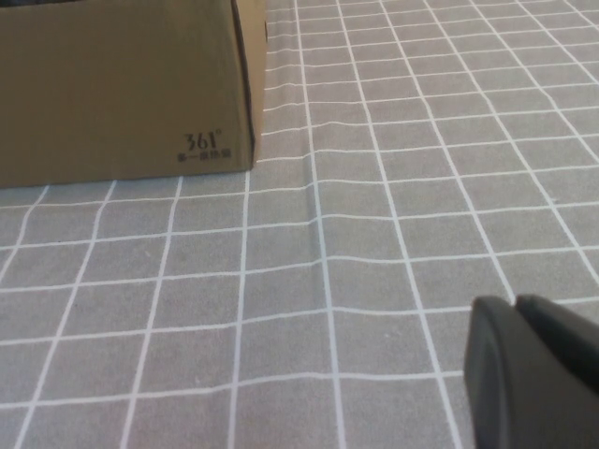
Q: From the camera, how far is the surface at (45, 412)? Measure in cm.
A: 26.5
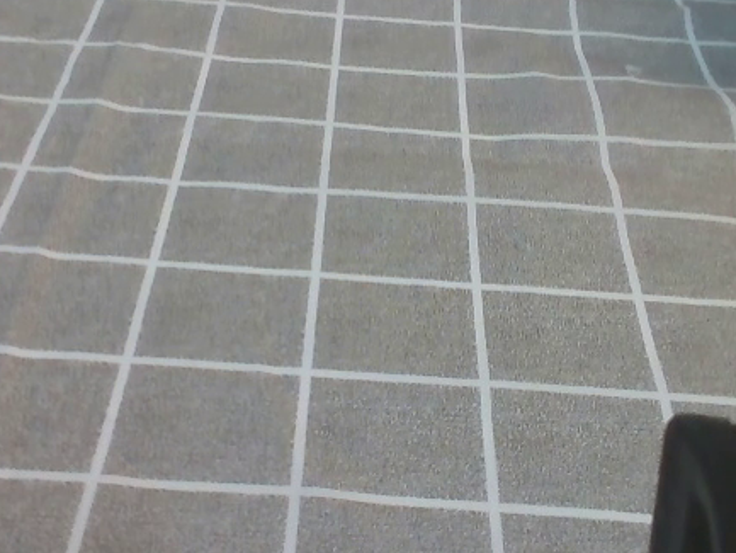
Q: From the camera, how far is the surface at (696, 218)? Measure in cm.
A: 33.8
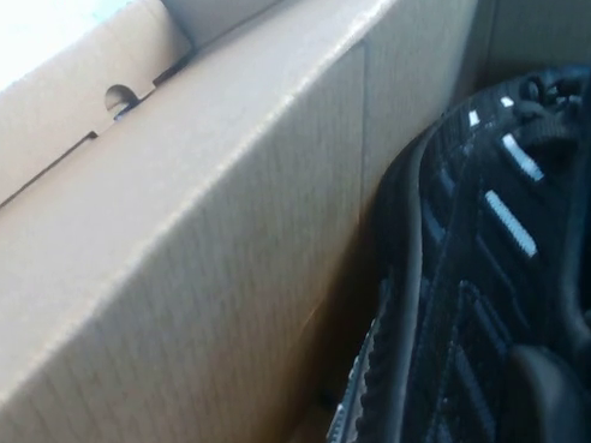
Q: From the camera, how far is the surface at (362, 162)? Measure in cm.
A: 21.5
